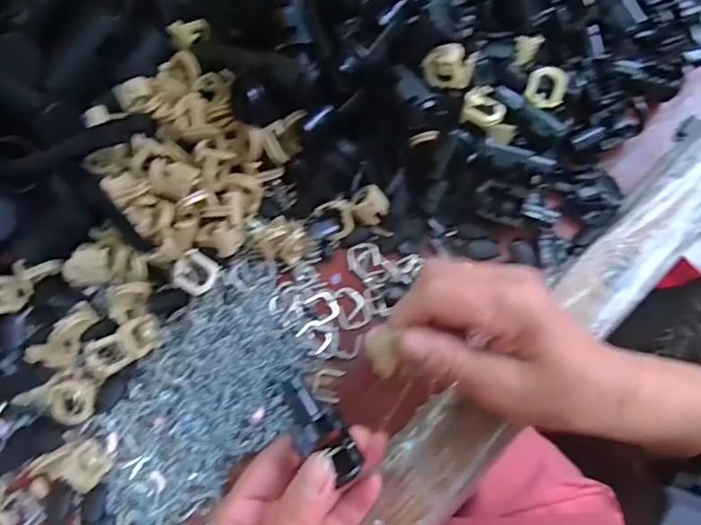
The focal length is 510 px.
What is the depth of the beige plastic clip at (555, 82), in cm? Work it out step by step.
Opposite edges: (525, 87), (567, 87)
Actual size ≈ 2.7 cm
Size in pixels = 567 - 525 = 42 px
Depth = focal length · actual size / size in pixels = 510 · 2.7 / 42 = 32.8 cm
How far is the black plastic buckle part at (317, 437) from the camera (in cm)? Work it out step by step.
Opposite edges: (281, 382), (352, 481)
Actual size ≈ 5.7 cm
Size in pixels = √((352 - 281)² + (481 - 382)²) = 122 px
Depth = focal length · actual size / size in pixels = 510 · 5.7 / 122 = 23.8 cm
